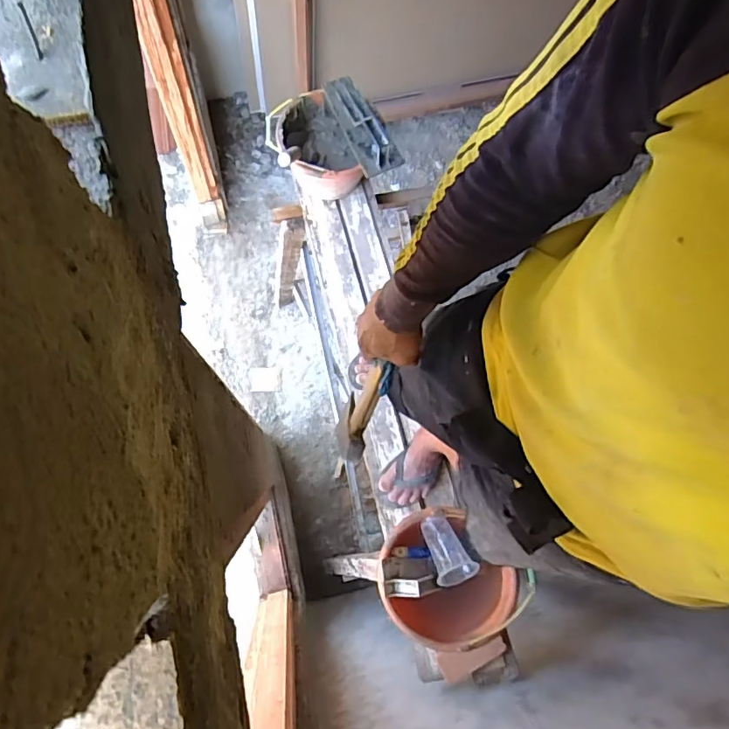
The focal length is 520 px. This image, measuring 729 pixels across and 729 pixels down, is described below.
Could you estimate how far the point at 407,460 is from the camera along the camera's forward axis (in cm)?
129.0

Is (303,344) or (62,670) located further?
(303,344)

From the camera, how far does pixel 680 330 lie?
0.235 metres

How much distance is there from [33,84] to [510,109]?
0.954 ft

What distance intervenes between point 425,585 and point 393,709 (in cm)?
36.7

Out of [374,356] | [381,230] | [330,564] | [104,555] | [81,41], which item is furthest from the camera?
[330,564]

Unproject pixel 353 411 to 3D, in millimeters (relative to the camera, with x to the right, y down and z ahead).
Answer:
(-20, 63, 740)

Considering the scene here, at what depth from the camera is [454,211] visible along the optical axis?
45.6 centimetres

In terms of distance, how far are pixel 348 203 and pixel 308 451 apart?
1.338 metres

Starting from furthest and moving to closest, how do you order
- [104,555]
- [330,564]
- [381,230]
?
[330,564], [381,230], [104,555]

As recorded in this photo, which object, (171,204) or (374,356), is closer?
(374,356)

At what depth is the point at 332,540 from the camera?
2.417 m

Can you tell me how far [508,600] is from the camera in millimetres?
1159

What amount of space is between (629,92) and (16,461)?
0.296m

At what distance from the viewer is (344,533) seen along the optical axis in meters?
2.444

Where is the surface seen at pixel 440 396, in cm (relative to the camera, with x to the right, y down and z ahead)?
(8.8, 3.7, 67.0)

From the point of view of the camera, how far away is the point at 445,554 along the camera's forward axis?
1.123 meters

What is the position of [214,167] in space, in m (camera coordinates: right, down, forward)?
(-0.680, -0.891, 2.221)

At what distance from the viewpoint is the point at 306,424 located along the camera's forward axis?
8.180 feet

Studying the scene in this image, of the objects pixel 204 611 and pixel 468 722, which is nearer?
pixel 204 611

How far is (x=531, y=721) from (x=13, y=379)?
1.291m

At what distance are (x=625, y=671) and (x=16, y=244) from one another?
4.860 feet

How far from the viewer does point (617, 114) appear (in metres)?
0.278
